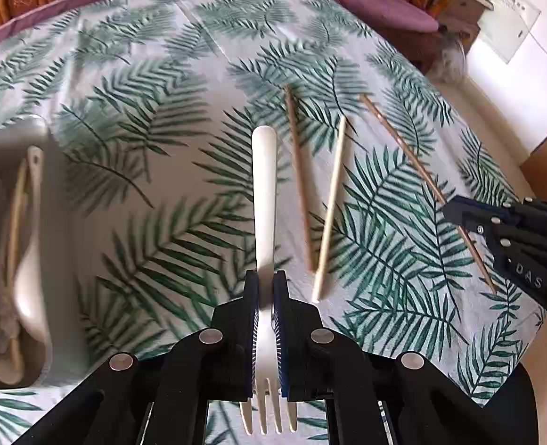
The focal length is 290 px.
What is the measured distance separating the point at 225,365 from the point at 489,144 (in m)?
1.665

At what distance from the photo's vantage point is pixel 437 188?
26.2 centimetres

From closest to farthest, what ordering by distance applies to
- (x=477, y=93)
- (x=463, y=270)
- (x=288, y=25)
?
1. (x=463, y=270)
2. (x=288, y=25)
3. (x=477, y=93)

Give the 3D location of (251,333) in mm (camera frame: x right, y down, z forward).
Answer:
(-6, 34, 84)

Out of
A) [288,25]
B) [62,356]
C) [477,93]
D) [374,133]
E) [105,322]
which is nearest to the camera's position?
[62,356]

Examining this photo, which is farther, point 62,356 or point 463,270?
point 463,270

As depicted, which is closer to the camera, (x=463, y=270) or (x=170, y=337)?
(x=170, y=337)

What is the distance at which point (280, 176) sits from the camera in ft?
0.792

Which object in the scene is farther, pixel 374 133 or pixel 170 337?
pixel 374 133

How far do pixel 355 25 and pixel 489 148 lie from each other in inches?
48.89

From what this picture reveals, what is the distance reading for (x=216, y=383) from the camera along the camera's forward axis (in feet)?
0.226

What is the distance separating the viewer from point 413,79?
1.187ft

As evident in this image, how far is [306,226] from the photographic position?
224 millimetres

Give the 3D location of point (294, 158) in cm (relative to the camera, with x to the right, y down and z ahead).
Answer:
(1.9, -5.6, 25.2)

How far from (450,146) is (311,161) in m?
0.198

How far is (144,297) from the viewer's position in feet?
0.595

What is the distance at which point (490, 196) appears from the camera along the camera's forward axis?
28.1cm

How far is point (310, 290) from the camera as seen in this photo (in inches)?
8.00

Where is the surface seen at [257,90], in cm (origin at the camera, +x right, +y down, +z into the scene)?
(-1.6, -14.1, 28.7)

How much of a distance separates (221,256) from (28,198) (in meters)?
0.183

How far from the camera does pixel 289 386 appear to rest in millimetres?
67

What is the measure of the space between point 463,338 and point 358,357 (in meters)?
0.204

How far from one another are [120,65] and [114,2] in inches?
10.42
